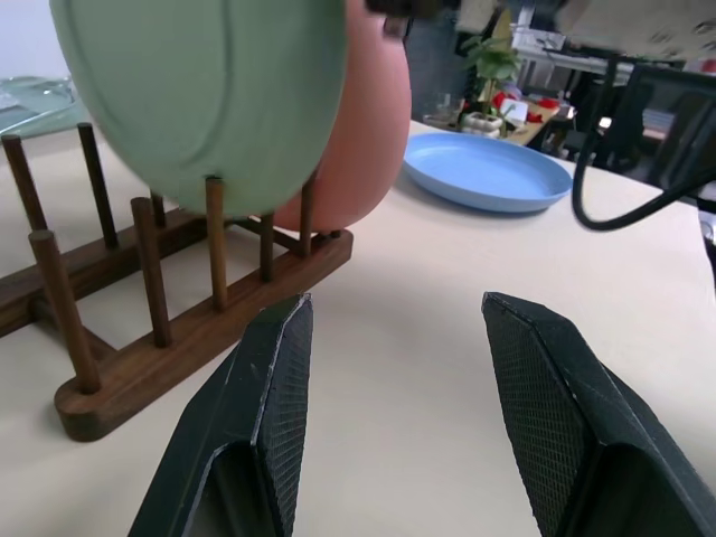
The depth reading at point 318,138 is 192 mm.
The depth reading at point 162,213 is 304 mm.
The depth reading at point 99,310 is 256 mm.
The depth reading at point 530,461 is 77 mm.
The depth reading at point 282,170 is 199 mm.
